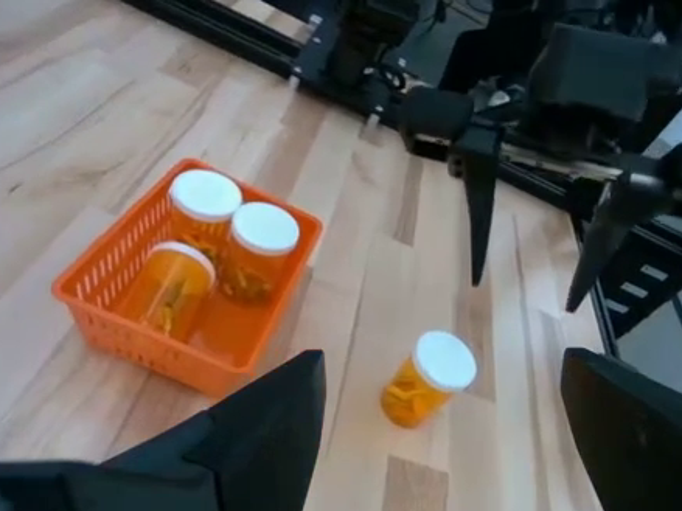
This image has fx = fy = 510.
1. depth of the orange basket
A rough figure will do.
Around 11 in
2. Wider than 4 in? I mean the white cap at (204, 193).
No
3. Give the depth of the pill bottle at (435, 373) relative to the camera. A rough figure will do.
Around 13 in
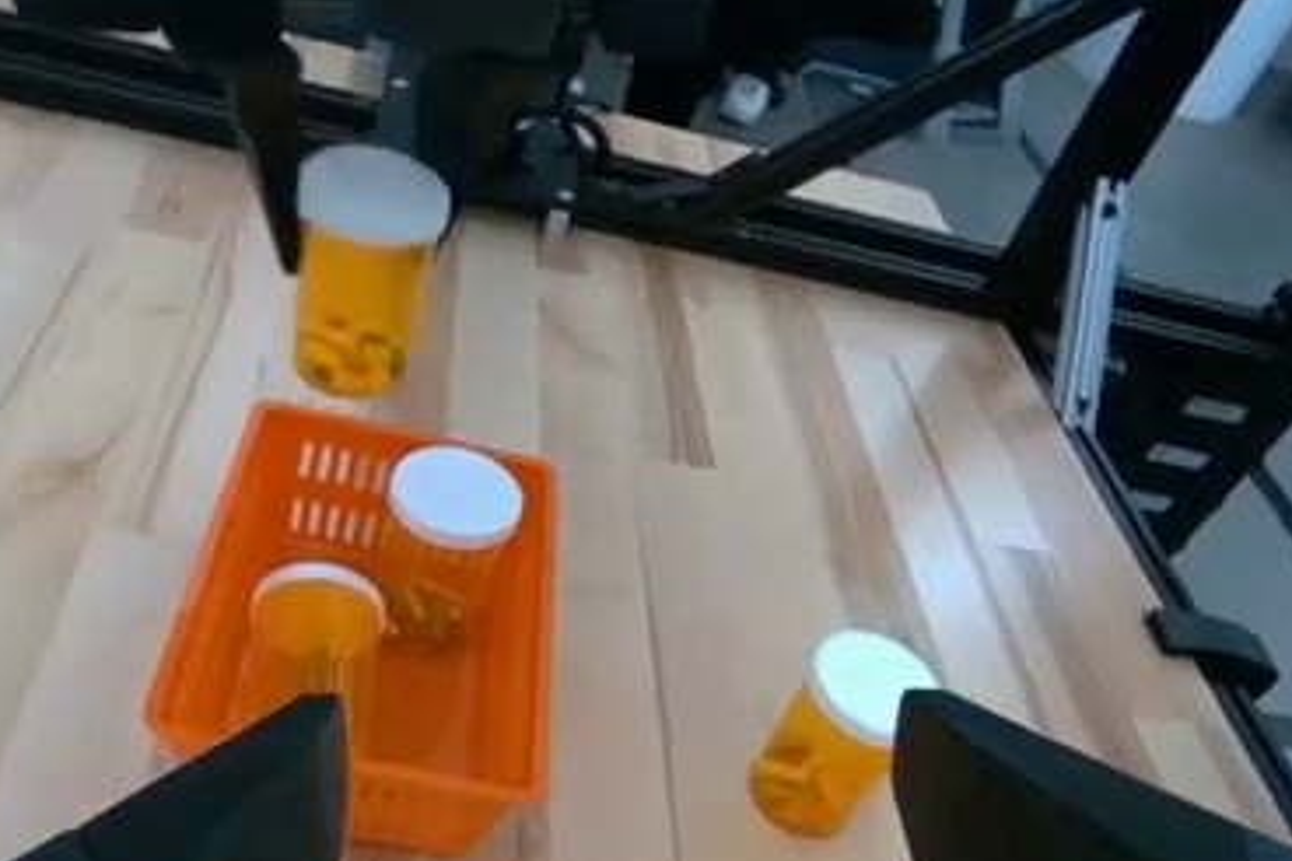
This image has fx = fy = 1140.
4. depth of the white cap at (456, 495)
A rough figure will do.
Around 15 in
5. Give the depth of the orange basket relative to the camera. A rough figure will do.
Around 13 in
